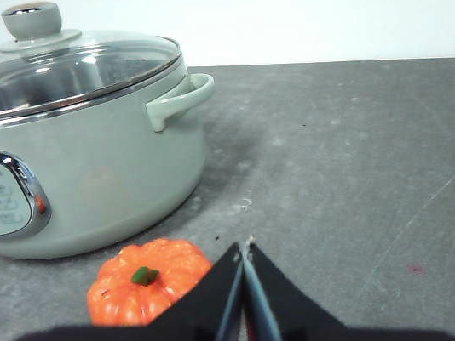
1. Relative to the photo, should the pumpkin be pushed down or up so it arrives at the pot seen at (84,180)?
Up.
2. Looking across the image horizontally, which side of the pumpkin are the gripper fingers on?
Right.
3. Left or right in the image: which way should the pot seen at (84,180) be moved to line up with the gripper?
Right.
